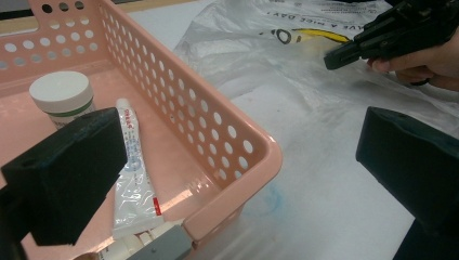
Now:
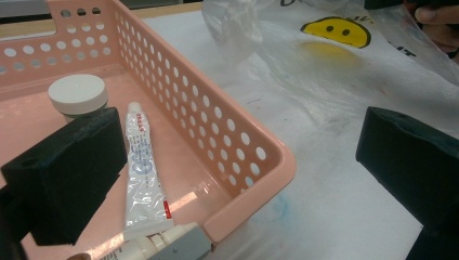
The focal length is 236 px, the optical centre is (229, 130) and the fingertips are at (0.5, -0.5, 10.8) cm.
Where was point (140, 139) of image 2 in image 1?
[128, 136]
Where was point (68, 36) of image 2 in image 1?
[52, 32]
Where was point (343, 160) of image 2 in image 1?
[337, 150]
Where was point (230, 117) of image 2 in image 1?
[216, 110]
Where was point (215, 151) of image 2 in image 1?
[205, 145]
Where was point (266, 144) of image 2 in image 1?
[253, 137]
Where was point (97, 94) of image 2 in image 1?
[81, 92]
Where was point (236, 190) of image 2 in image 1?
[226, 184]
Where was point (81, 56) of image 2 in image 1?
[67, 53]
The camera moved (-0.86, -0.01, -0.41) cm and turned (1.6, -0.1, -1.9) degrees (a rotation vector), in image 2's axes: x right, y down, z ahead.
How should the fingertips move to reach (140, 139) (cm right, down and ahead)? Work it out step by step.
Match in image 1: (128, 136)
Lens distortion: small
With the camera's turn undone = (128, 136) rotated by (-1.6, 0.1, 1.9) degrees = (128, 139)
Parallax in x = 128 - 140 = -12 px
Pixels from centre = 128 - 229 = -101 px
Depth = (focal length * move right - pixels from centre * move ahead) / parallax = (236 * (-0.86) - (-101) * (-0.41)) / (-12) = (-202.96 - 41.41) / (-12) = -244.37 / (-12) = 20.4 cm
Right of the camera = (x - centre x) * depth / focal length = (140 - 229) * 20.4 / 236 = -7.7 cm
Down from the camera = (y - centre y) * depth / focal length = (139 - 130) * 20.4 / 236 = 0.8 cm
Offset = (right, down, depth) - fingertips = (-7.7, 0.8, 20.4) - (0.5, -0.5, 10.8) = (-8.2, 1.3, 9.6) cm
Is that point where the fingertips would close? no
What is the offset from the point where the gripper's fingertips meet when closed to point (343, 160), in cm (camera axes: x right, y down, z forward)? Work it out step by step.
Match in image 1: (337, 150)
Lens distortion: small
With the camera's turn undone = (337, 150) rotated by (-1.6, 0.1, 1.9) degrees = (337, 160)
Parallax in x = 337 - 343 = -6 px, too small to triangulate
Estimated depth ≈ 24.8 cm
Right of the camera = (x - centre x) * depth / focal length = (343 - 229) * 24.8 / 236 = 12.0 cm
Down from the camera = (y - centre y) * depth / focal length = (160 - 130) * 24.8 / 236 = 3.2 cm
Offset = (right, down, depth) - fingertips = (12.0, 3.2, 24.8) - (0.5, -0.5, 10.8) = (11.5, 3.7, 14.0) cm
Is that point where the fingertips would close? no
